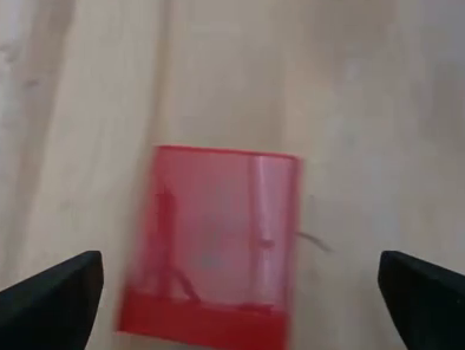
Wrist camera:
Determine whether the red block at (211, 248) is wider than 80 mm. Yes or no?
No
